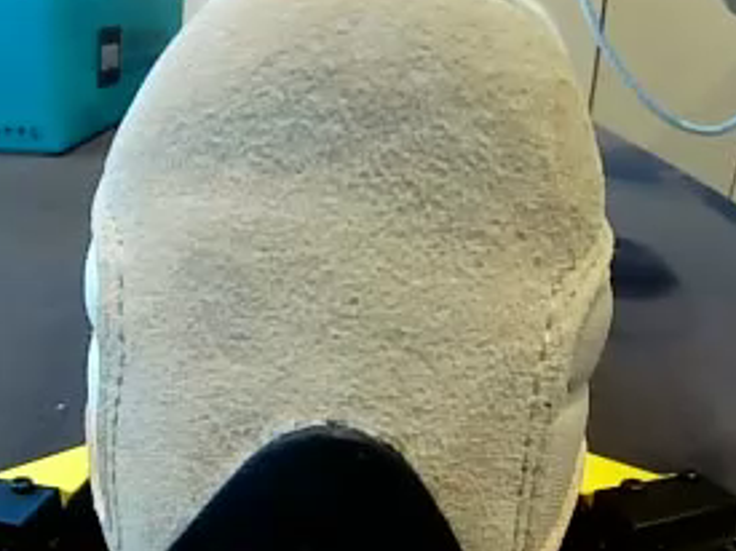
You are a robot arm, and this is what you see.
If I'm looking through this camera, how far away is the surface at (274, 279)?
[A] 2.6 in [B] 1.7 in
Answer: A
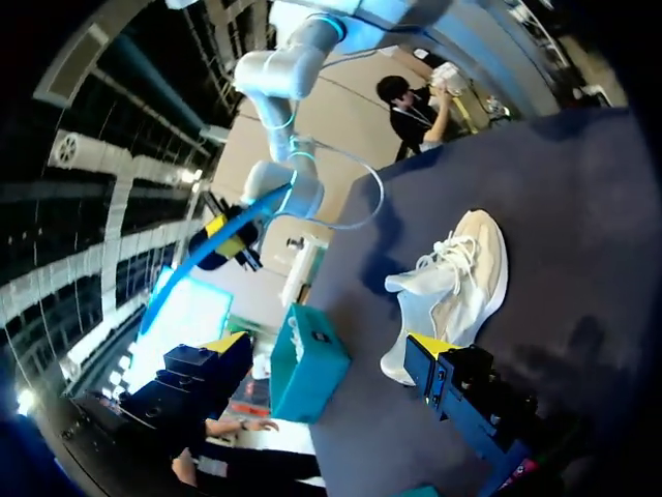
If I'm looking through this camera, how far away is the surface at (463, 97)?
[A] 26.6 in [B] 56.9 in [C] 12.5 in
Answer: B
